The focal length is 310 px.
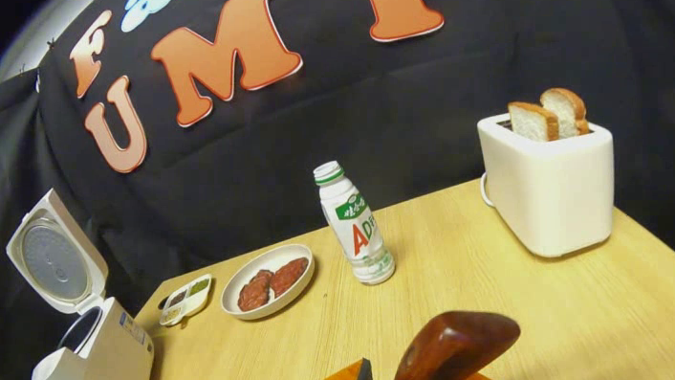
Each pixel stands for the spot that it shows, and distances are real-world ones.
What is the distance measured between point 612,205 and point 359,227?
1.076ft

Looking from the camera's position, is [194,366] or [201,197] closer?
[194,366]

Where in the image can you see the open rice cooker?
(92, 367)

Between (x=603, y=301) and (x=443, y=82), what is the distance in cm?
56.9

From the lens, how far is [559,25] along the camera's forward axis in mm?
485

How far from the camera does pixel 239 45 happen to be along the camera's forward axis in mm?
638

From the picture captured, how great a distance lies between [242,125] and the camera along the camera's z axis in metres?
0.723

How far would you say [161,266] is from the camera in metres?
1.010

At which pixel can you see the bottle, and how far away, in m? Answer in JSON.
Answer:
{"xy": [355, 223], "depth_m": 0.401}

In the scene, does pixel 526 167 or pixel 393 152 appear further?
pixel 393 152

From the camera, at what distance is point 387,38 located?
597mm

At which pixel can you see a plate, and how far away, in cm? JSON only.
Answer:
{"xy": [233, 298], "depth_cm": 55.1}

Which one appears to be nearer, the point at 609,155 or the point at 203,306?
the point at 609,155

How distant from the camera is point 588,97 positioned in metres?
0.531

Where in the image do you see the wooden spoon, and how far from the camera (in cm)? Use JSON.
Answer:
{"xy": [437, 367], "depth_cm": 7.9}

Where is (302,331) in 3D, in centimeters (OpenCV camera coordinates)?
(-5.7, 22.2, 39.3)

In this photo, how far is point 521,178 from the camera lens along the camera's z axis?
0.974 ft

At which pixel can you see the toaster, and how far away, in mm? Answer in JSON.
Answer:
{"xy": [549, 180], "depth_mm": 262}

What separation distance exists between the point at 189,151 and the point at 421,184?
0.620m

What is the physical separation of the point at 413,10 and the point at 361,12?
4.38 inches

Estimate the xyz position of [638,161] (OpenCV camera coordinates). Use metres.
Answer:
(0.785, -0.131, 0.530)

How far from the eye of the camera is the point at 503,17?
0.521 metres
